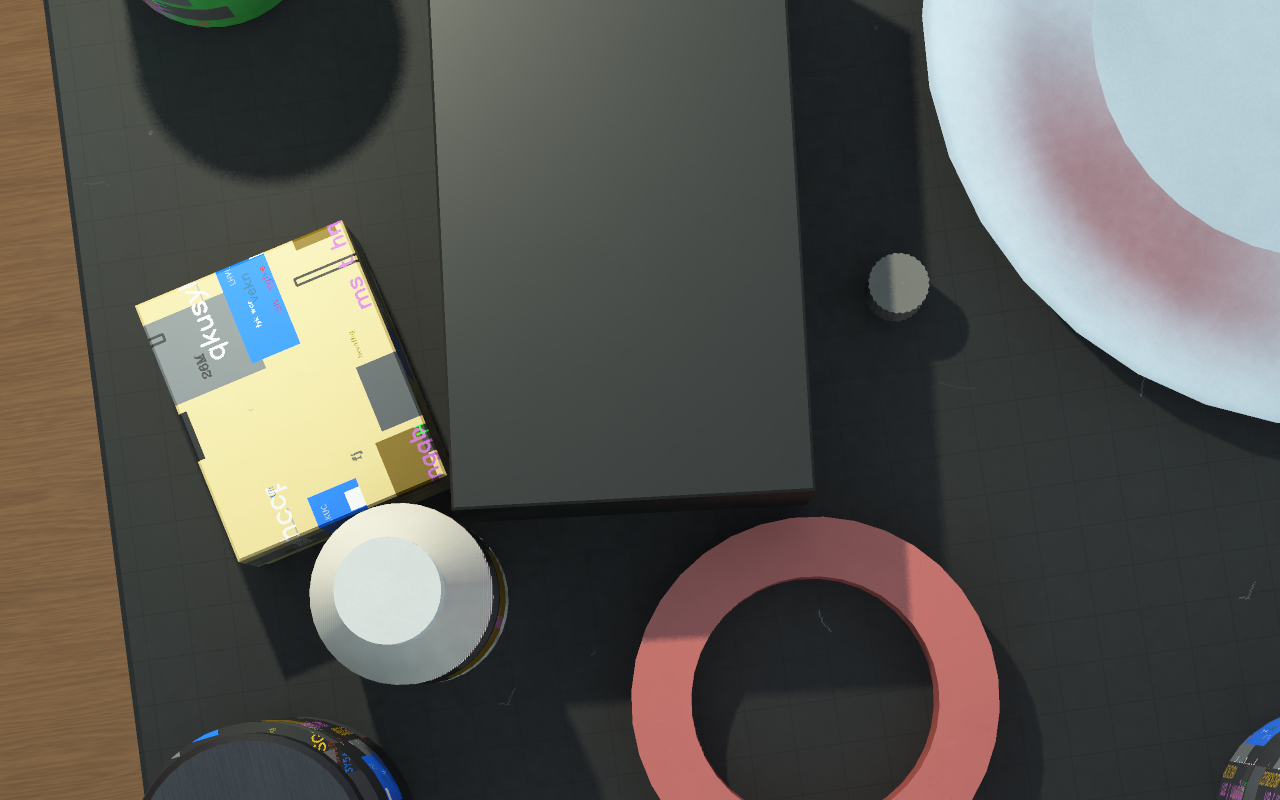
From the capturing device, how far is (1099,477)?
978 mm

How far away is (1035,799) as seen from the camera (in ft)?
3.182

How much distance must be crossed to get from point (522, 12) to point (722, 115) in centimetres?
6.7

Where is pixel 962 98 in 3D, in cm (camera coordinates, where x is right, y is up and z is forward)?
(10.1, 9.4, 96.9)

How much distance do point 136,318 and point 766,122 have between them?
0.219 meters

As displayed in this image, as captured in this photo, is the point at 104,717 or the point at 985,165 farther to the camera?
the point at 104,717

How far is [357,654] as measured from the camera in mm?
887

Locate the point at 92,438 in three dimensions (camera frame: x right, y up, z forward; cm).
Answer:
(-31.2, -2.2, 176.8)

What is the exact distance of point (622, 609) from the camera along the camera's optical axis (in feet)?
3.208

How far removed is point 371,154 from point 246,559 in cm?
14.3

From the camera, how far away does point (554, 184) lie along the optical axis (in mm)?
913

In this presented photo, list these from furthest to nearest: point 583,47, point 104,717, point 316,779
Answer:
point 104,717
point 583,47
point 316,779

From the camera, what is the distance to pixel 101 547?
5.781ft

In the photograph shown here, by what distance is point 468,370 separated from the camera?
90.9 centimetres

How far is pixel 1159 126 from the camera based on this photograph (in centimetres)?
98.3

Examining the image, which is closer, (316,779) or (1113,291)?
(316,779)

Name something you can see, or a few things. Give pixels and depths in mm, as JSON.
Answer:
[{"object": "cap", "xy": [896, 287], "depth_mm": 962}]

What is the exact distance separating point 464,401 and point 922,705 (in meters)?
0.182
